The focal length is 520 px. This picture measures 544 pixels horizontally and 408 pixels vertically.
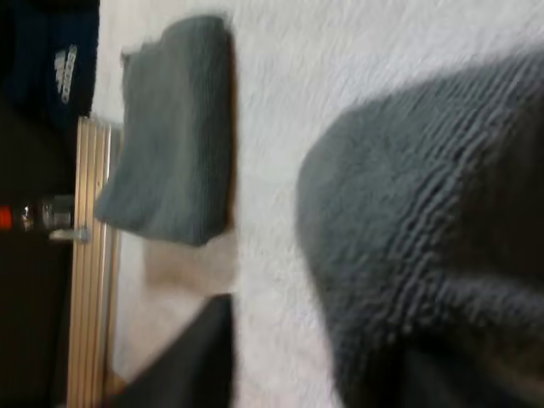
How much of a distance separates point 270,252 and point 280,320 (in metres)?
0.042

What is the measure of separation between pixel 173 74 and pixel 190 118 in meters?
0.044

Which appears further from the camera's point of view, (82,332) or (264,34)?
(82,332)

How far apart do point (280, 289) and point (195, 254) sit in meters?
0.097

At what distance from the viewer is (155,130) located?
1.249 ft

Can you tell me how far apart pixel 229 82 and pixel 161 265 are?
0.530 feet

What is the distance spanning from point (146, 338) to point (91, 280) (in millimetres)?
122

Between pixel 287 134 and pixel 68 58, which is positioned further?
pixel 68 58

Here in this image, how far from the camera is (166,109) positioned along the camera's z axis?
0.369 m

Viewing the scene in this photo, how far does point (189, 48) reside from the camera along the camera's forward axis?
0.333 metres

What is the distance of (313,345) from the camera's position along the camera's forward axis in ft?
0.968

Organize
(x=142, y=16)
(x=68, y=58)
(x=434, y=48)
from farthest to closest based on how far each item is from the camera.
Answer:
1. (x=68, y=58)
2. (x=142, y=16)
3. (x=434, y=48)

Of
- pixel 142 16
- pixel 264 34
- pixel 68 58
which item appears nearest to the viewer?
pixel 264 34

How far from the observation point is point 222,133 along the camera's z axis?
13.34 inches

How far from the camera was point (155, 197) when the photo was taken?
1.252 feet

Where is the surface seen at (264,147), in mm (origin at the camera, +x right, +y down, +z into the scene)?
(-8, -40, 318)

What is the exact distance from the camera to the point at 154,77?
1.250 feet

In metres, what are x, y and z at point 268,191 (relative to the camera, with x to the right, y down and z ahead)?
(-0.006, -0.013, 0.317)

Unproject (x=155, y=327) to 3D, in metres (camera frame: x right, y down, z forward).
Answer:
(-0.103, 0.097, 0.434)

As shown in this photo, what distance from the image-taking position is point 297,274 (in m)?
0.300

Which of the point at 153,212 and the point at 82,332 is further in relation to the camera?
the point at 82,332

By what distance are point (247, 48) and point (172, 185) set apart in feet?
0.350

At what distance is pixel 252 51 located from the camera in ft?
1.076
